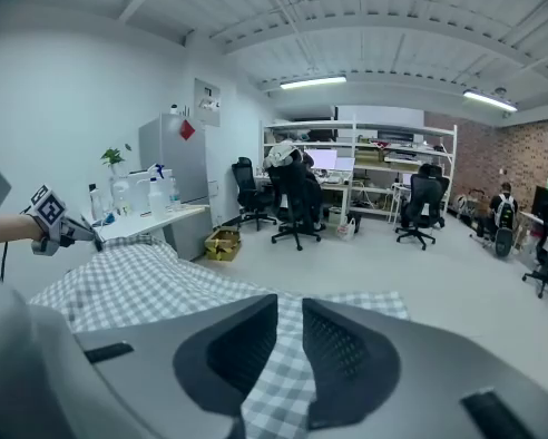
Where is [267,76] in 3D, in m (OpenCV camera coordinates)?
(-0.173, -2.929, 2.796)

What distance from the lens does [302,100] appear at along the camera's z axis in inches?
128.19

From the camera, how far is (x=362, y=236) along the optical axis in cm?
223.3

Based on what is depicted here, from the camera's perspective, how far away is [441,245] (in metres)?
1.775

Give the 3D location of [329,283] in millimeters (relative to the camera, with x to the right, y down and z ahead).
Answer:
(492, 582, 1402)

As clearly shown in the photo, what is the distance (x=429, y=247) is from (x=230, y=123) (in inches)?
136.42

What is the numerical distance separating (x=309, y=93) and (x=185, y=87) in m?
2.659

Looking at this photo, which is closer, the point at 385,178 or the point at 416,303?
the point at 416,303

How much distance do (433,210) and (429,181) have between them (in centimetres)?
39.4

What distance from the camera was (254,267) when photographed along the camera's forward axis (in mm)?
1675

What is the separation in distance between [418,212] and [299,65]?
122.15 inches

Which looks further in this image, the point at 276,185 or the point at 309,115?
the point at 309,115

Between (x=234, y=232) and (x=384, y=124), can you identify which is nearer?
(x=234, y=232)

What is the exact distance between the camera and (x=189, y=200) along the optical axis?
5.234 feet

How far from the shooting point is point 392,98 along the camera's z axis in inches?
95.19

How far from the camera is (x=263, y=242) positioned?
2.193 meters

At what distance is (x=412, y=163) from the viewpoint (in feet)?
7.298

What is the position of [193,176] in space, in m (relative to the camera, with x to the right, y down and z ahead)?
(-0.816, -0.428, 1.579)

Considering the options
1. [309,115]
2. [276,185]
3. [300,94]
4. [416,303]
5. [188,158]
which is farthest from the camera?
[309,115]

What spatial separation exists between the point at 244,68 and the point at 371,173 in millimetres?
3236

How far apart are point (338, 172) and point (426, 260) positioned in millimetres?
1729

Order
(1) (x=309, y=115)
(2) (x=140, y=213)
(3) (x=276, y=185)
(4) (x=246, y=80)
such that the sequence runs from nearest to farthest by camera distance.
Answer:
1. (2) (x=140, y=213)
2. (3) (x=276, y=185)
3. (4) (x=246, y=80)
4. (1) (x=309, y=115)

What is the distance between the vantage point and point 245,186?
104.05 inches
